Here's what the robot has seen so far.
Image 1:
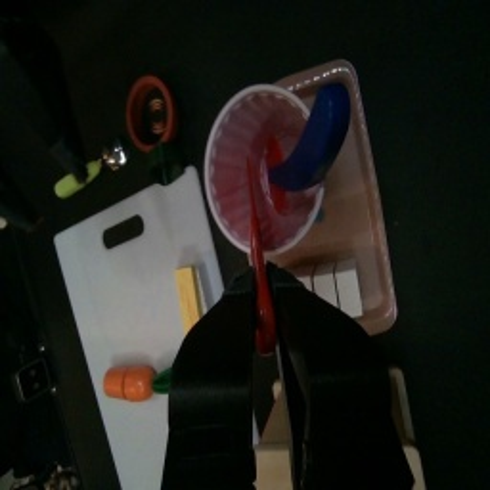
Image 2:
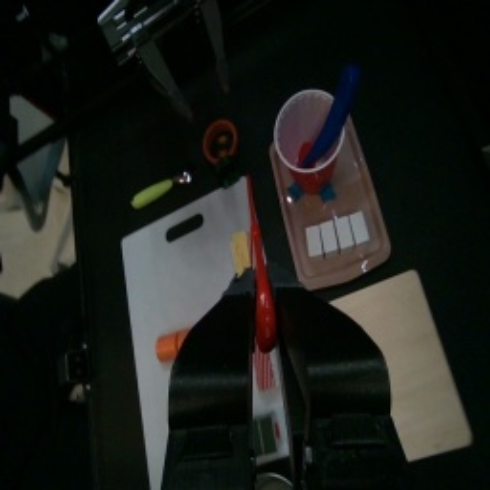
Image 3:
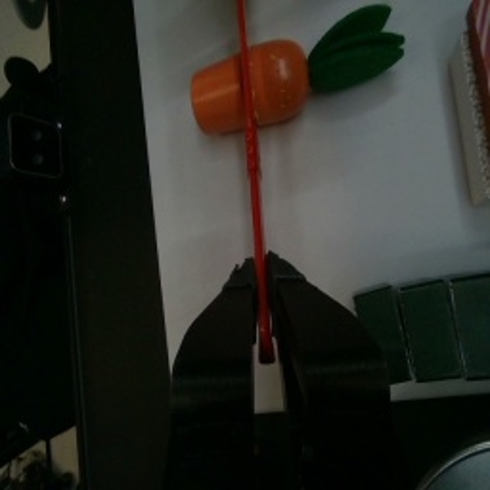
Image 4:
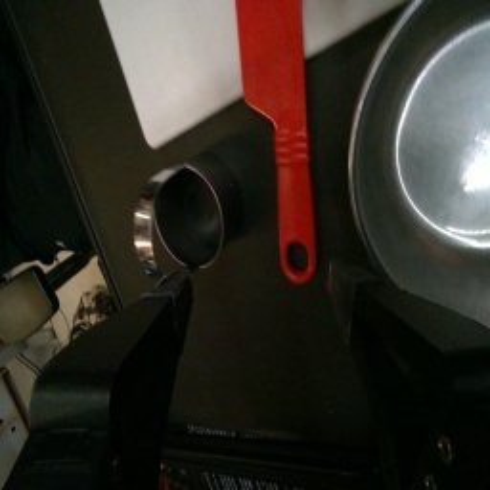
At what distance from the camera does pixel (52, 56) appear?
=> 248 millimeters.
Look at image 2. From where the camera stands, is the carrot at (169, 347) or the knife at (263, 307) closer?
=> The knife.
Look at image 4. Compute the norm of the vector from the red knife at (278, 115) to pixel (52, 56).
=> 202 millimeters.
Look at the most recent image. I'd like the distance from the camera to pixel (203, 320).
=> 258 millimeters.
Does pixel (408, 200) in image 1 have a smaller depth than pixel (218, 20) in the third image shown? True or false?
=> False.
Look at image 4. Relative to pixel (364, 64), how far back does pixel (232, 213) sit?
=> 36 millimeters.
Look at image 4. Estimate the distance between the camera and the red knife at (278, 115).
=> 182 millimeters.
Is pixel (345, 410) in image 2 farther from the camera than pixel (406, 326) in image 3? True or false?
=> False.
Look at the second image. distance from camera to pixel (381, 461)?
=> 64 millimeters.
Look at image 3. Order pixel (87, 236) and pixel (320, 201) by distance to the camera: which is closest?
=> Pixel (320, 201).
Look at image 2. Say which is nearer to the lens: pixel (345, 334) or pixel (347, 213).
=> Pixel (345, 334).
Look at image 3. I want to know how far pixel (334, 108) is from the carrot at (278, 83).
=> 44 millimeters.
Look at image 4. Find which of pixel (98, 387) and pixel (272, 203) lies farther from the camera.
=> Pixel (272, 203).
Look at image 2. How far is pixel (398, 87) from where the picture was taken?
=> 516 millimeters.
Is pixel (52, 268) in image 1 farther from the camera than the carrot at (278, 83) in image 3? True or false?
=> True.
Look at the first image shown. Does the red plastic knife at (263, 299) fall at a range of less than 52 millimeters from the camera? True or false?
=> False.
